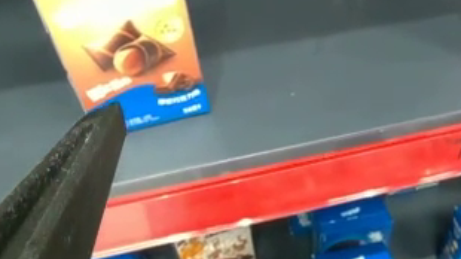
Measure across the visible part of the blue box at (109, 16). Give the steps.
True size ≈ 8.4 cm
Opposite edges: (46, 31), (184, 0)
Apparent size = sqrt((184 - 46)^2 + (31 - 0)^2) = 141 px
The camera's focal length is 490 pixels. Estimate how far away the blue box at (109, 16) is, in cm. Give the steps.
Depth = focal length * true size / apparent size = 490 * 8.4 / 141 = 29.2 cm
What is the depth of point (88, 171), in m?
0.10
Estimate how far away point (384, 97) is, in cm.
37.6
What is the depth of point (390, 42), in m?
0.42
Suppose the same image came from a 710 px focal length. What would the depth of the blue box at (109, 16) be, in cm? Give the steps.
Depth = focal length * true size / apparent size = 710 * 8.4 / 141 = 42.3 cm
